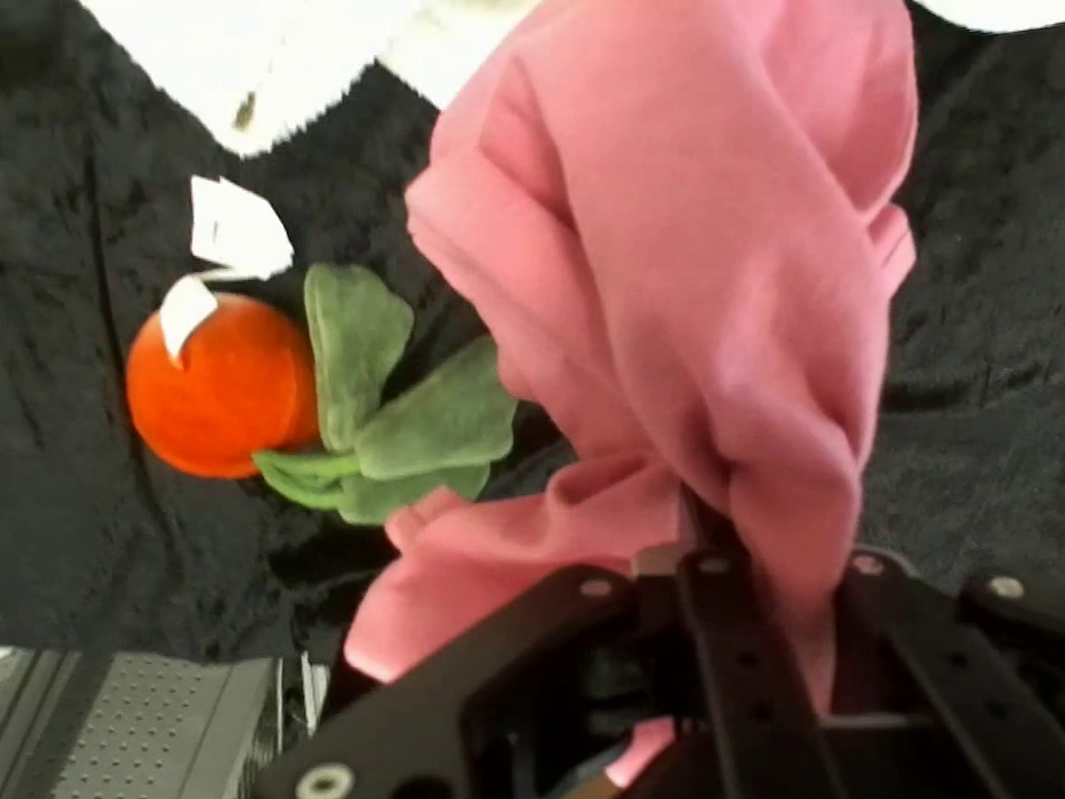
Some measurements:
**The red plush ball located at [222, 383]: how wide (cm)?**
7.1 centimetres

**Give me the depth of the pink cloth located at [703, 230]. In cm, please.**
11.9 centimetres

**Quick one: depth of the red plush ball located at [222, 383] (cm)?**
31.9 centimetres

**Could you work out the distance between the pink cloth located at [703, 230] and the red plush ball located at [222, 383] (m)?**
0.254 metres

